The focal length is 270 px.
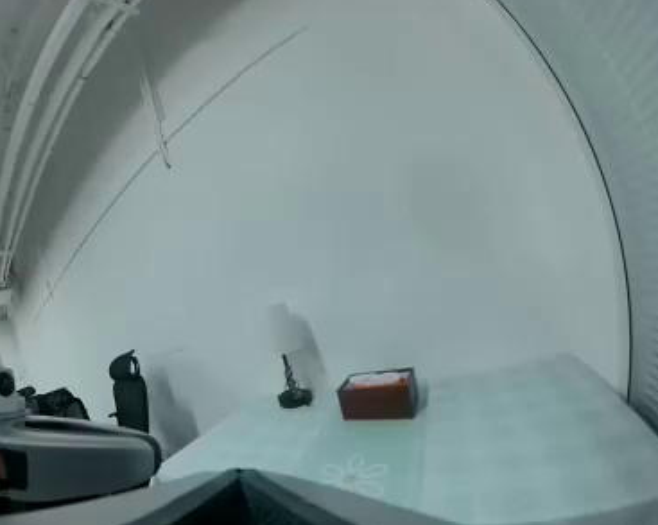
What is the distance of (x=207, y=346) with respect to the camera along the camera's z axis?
1184 millimetres

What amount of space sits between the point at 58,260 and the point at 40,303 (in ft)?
3.480

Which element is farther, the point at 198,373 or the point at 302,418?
the point at 198,373

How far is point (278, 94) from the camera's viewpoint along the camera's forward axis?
42.10 inches

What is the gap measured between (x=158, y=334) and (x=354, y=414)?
1.220 meters

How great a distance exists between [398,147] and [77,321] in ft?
8.752

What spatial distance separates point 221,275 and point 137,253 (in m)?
0.692

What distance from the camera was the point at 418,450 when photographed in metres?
0.502

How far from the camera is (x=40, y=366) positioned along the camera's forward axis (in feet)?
7.466

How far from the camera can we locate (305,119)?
3.389ft

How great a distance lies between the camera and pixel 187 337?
48.26 inches

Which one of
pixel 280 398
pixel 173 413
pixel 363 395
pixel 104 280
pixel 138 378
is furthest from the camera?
pixel 104 280

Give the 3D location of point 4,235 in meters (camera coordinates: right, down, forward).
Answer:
(-3.076, -0.536, 1.520)

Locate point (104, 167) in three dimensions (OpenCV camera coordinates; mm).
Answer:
(-1462, -766, 1483)

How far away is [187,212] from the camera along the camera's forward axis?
1224 mm

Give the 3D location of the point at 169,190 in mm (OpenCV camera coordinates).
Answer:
(-790, -413, 1264)

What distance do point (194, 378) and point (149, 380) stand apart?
46.5 cm

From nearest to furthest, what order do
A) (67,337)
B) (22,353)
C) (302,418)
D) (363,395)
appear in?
1. (363,395)
2. (302,418)
3. (67,337)
4. (22,353)

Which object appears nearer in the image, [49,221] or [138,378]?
[138,378]

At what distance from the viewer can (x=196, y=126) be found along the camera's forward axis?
47.47 inches

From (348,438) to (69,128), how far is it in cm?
311.1

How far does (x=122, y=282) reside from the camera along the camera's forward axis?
1424mm

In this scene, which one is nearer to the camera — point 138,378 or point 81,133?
point 138,378
